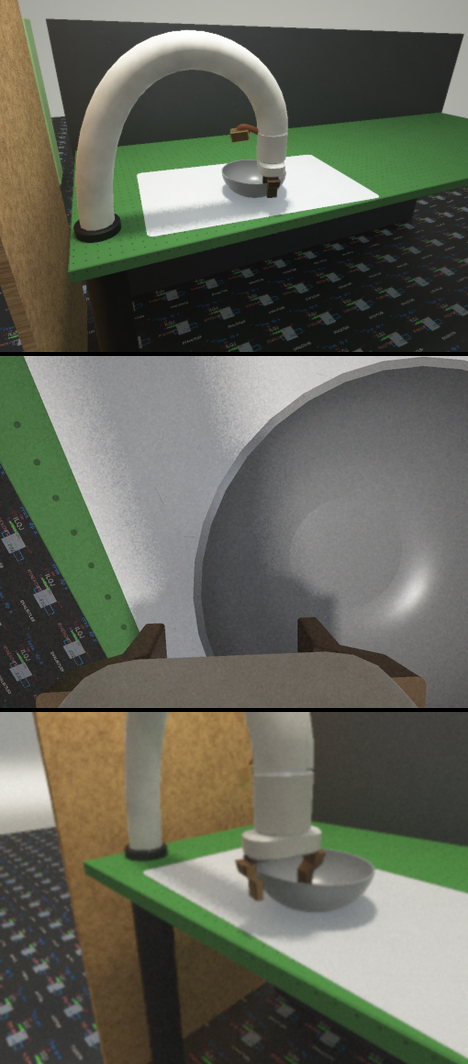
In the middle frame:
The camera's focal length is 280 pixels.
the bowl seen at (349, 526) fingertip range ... 0.093 m
